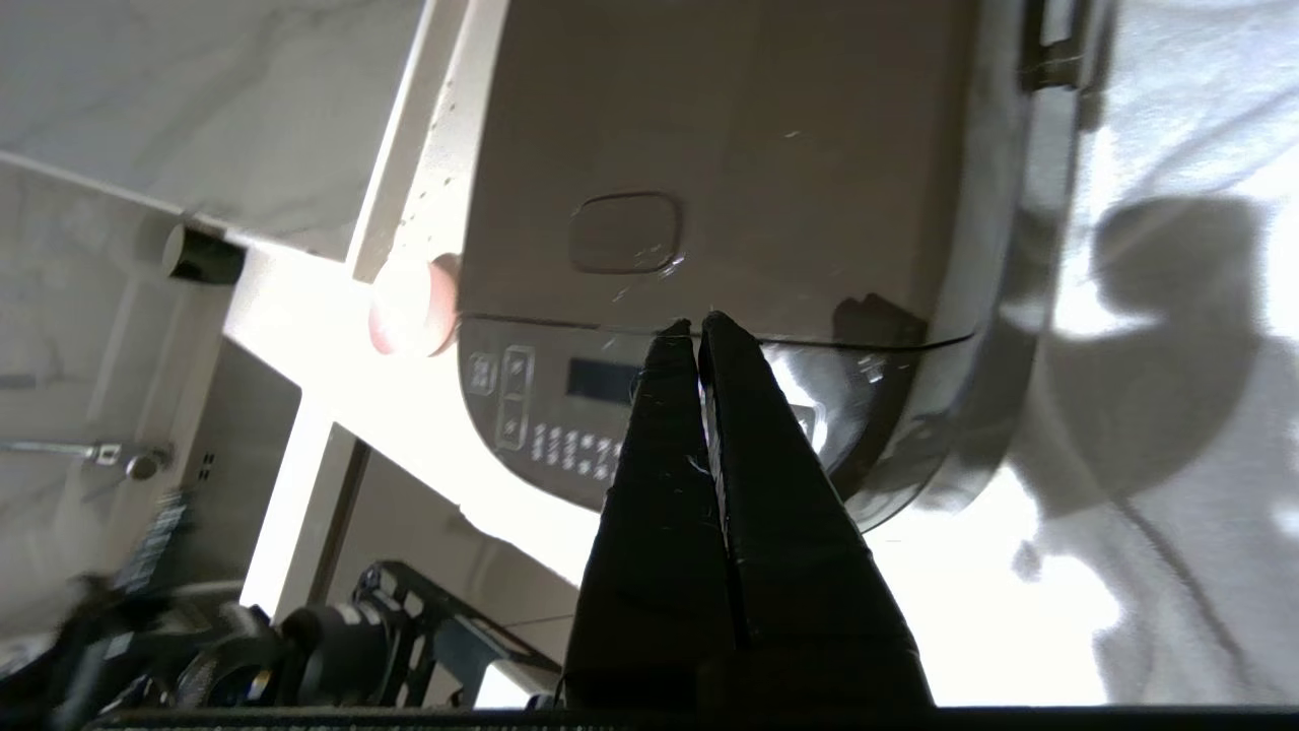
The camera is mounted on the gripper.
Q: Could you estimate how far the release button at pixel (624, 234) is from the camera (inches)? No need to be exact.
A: Around 11 inches
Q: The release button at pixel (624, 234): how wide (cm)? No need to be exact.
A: Around 3 centimetres
